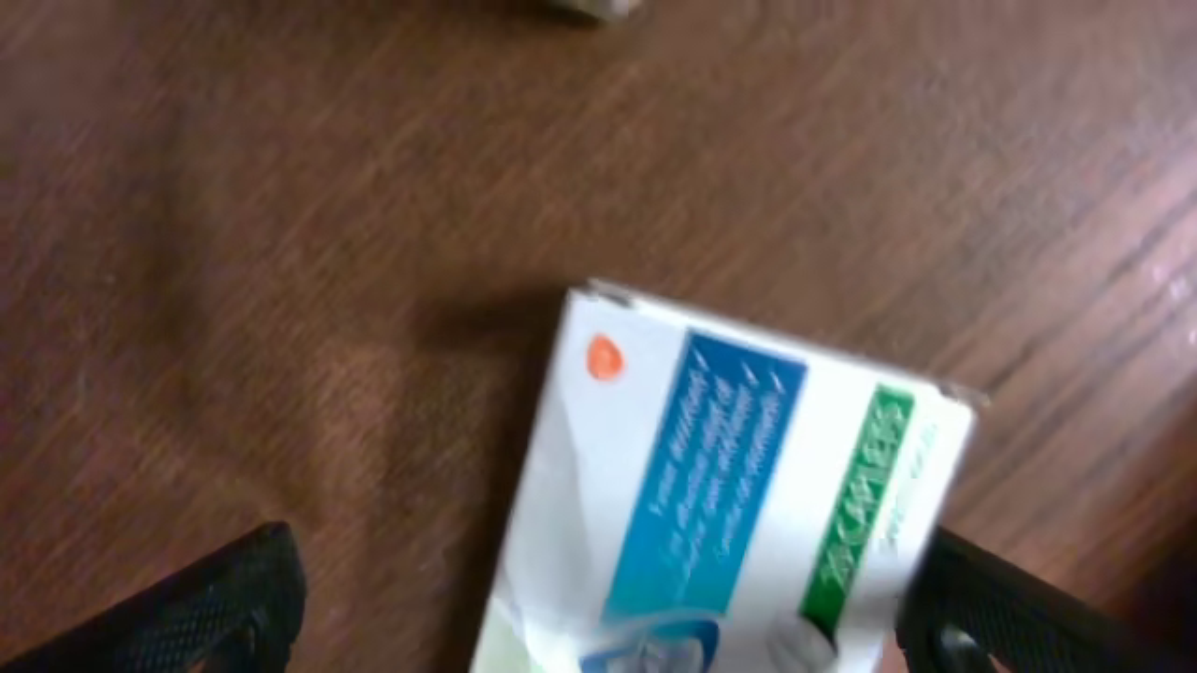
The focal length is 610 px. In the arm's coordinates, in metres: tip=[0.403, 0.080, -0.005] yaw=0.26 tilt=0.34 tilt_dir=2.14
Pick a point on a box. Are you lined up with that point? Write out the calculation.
Box: at (750, 466)
Spot straight below the gripper: (594, 552)
Error right in the image ≈ 0.021 m
Error up in the image ≈ 0.020 m
Image right, in the arm's axes = (cos(yaw), sin(yaw)) = (cos(0.26), sin(0.26)) = (0.966, 0.257)
Image up, in the arm's axes = (-sin(yaw), cos(yaw)) = (-0.257, 0.966)
Move = error right · image right + error up · image up = 0.021 · (0.966, 0.257) + 0.020 · (-0.257, 0.966) = (0.015, 0.025) m
Target = tip + move = (0.403, 0.080) + (0.015, 0.025) = (0.418, 0.105) m
Length of the move = √(0.015² + 0.025²) = 0.029 m
Lined up (within 0.02 m)? 0.029 ≥ 0.02, so no
